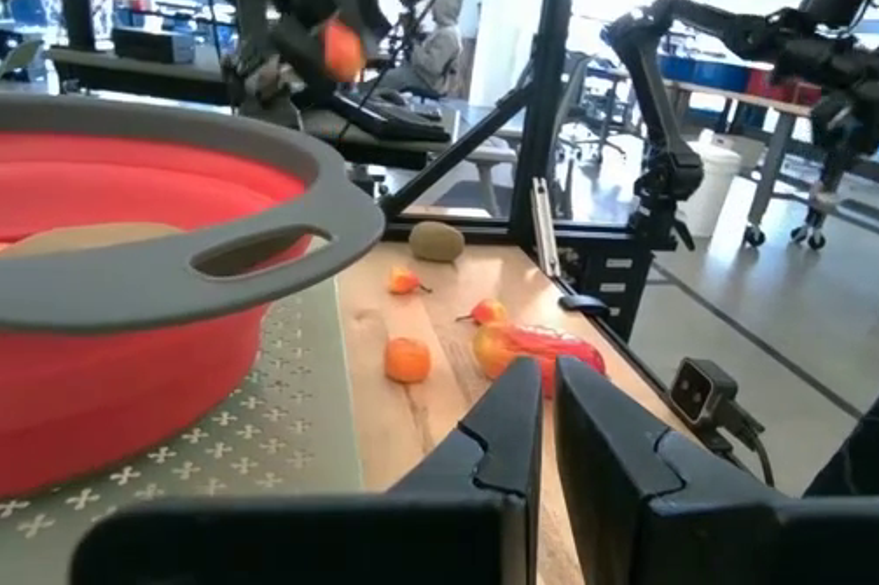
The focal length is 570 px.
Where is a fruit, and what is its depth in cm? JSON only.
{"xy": [406, 351], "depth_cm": 48.7}
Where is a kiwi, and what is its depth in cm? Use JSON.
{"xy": [437, 243], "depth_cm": 74.0}
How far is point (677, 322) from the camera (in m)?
2.716
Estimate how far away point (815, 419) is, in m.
2.084
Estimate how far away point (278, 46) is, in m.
0.440
